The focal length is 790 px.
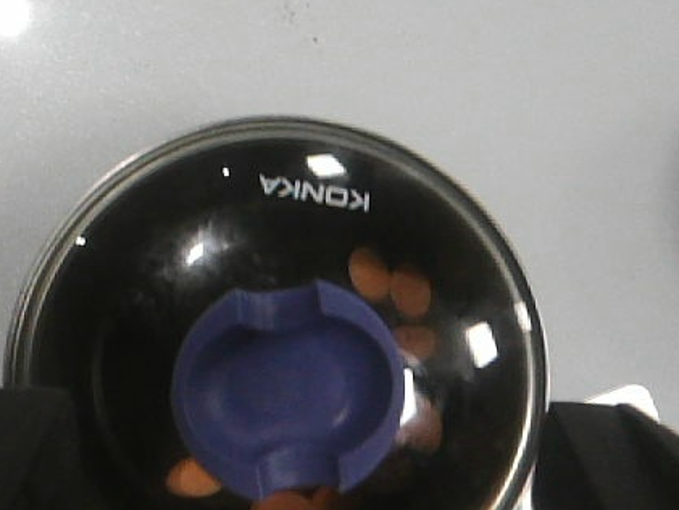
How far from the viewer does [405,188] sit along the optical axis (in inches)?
10.21

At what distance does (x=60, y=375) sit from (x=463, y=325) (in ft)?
0.432

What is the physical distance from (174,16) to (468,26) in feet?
0.434

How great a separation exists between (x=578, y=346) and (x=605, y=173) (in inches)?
3.11

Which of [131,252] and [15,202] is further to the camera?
[15,202]

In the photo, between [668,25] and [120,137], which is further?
[668,25]

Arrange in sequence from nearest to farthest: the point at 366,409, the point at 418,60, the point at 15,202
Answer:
the point at 366,409
the point at 15,202
the point at 418,60

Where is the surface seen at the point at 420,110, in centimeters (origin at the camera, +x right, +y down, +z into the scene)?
(3.6, -6.5, 35.9)

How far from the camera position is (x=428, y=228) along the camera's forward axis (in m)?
0.259

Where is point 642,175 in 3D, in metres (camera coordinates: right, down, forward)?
(0.137, -0.036, 0.368)

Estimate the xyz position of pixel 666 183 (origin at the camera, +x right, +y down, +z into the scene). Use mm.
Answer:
(148, -32, 368)

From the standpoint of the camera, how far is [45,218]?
338mm

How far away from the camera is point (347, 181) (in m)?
0.254

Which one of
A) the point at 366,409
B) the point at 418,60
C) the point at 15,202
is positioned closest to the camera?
the point at 366,409

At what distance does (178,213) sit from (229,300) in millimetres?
52

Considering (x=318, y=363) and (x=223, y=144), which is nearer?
(x=318, y=363)

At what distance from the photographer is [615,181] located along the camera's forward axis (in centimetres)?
36.6

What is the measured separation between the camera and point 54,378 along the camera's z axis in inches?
9.89

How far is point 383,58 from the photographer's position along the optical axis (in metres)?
0.360

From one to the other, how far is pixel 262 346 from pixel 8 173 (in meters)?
0.187

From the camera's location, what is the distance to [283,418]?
0.208 meters

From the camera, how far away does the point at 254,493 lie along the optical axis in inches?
8.00

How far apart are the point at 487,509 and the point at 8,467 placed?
7.88 inches
